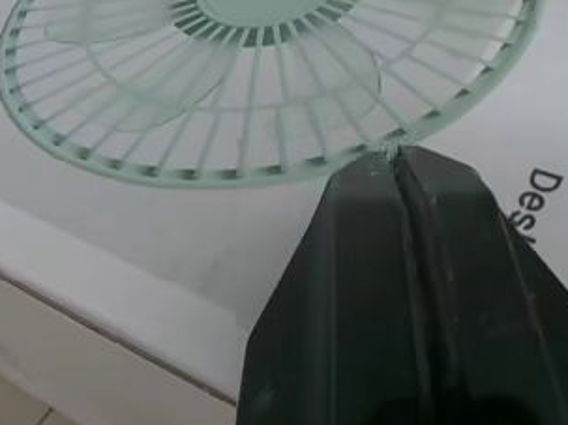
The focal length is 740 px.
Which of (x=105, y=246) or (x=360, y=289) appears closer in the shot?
(x=360, y=289)

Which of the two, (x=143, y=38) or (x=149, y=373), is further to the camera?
(x=143, y=38)

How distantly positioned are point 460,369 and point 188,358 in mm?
49

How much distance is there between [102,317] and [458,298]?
59mm

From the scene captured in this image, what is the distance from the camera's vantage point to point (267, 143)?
12.3 centimetres

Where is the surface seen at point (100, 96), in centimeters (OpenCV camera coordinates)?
(-3.4, -2.2, 13.9)

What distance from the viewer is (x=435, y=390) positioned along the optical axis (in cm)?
6.2

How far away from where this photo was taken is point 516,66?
125 millimetres

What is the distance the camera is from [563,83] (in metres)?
0.120

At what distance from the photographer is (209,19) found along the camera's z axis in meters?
0.150

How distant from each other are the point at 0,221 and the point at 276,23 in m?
0.063

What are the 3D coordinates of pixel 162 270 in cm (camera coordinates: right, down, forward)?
(-1.7, 0.8, 11.0)

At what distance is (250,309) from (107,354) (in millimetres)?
25

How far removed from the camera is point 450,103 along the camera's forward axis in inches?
4.81

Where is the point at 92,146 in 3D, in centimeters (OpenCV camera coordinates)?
(-3.3, -1.2, 13.0)

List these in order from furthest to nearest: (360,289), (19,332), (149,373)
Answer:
(19,332) > (149,373) > (360,289)

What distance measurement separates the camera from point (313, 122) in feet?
0.409

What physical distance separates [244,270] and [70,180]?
0.125ft

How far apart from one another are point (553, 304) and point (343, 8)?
92mm

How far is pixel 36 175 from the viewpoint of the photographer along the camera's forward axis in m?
0.128

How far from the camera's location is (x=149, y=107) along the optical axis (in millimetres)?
134

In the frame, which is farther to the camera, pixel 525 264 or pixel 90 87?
pixel 90 87

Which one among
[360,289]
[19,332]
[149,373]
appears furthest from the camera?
[19,332]
